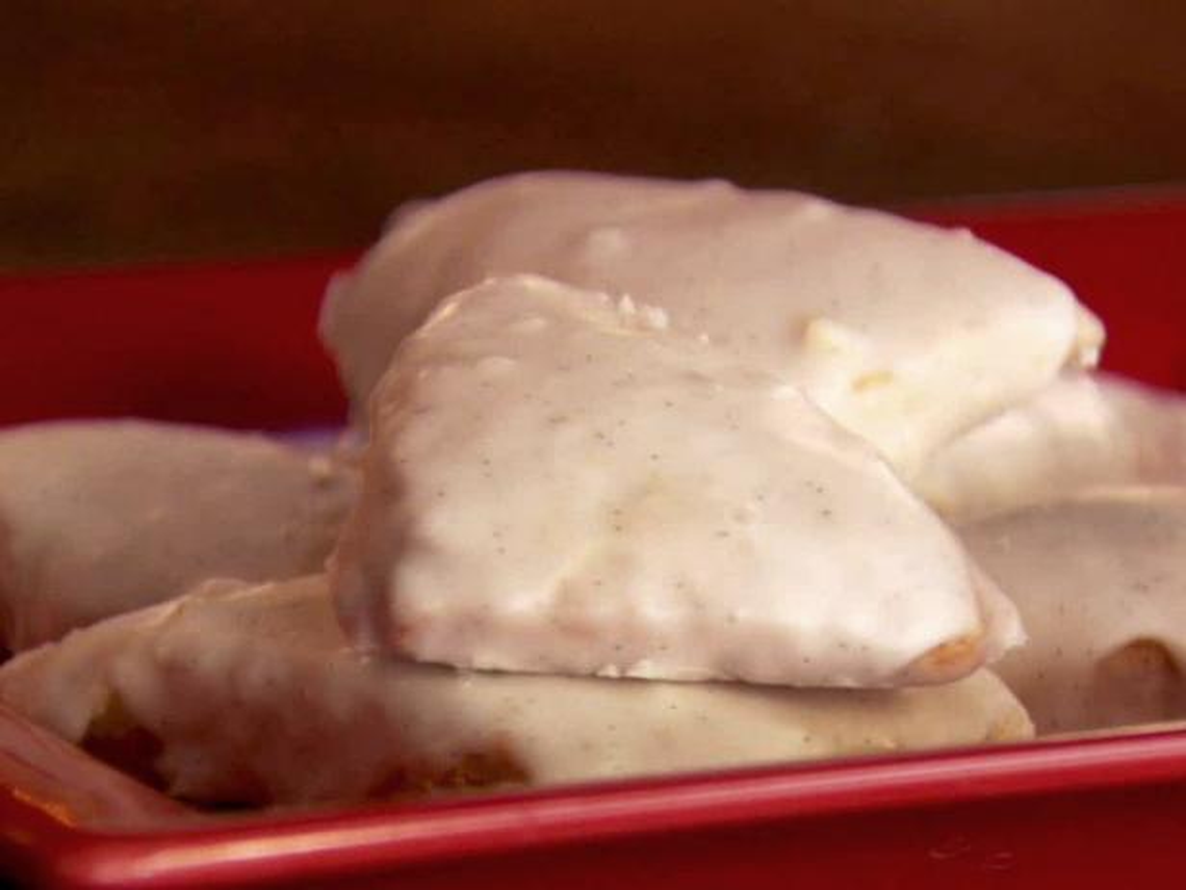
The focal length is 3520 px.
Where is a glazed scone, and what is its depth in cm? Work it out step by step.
Location: (744, 293)
Edges: (380, 247), (1096, 340)
Span in the image = sqrt((1096 - 380)^2 + (340 - 247)^2) = 722 px
Real span ≈ 10.0 cm
Depth = focal length * real span / span in the image = 3520 * 10.0 / 722 = 48.8 cm
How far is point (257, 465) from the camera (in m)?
0.498
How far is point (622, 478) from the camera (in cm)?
40.9
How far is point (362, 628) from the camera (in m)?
0.405
